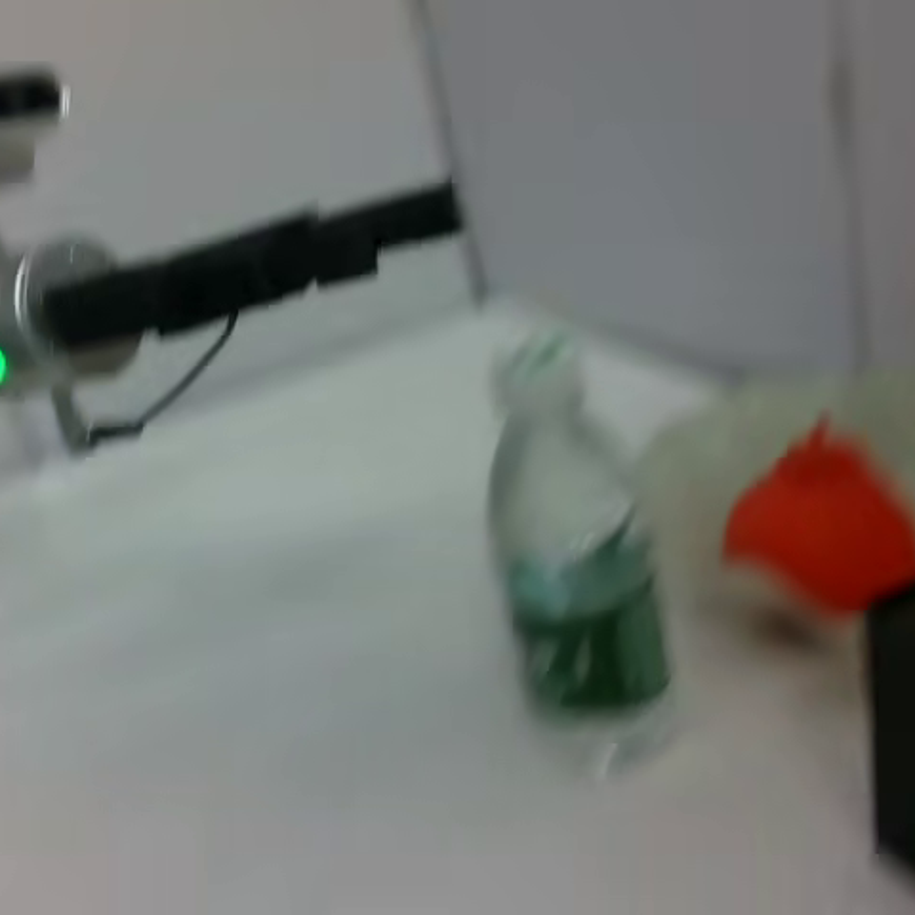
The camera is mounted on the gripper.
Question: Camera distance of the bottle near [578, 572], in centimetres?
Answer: 42.6 cm

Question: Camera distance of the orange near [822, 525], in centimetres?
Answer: 49.0 cm

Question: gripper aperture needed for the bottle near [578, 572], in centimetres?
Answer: 5.9 cm

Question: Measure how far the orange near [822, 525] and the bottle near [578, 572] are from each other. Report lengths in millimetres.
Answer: 132 mm

